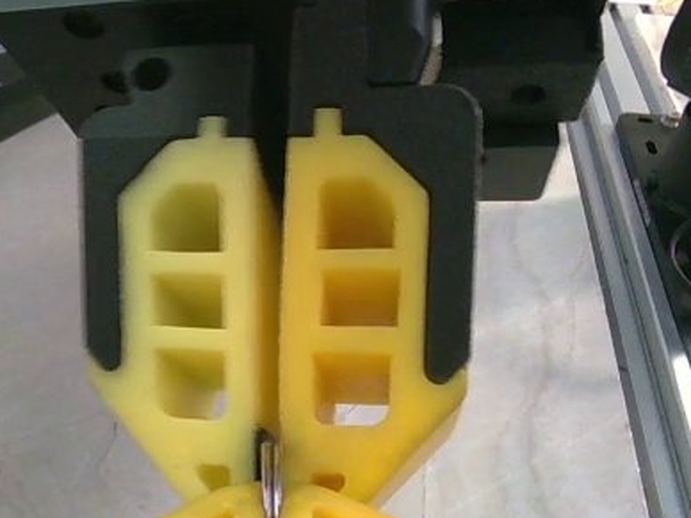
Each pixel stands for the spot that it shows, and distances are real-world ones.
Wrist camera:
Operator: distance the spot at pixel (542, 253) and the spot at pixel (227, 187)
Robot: 0.350 m
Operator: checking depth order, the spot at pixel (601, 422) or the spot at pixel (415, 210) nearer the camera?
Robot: The spot at pixel (415, 210)
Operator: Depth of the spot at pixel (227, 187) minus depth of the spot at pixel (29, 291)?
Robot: -0.276 m
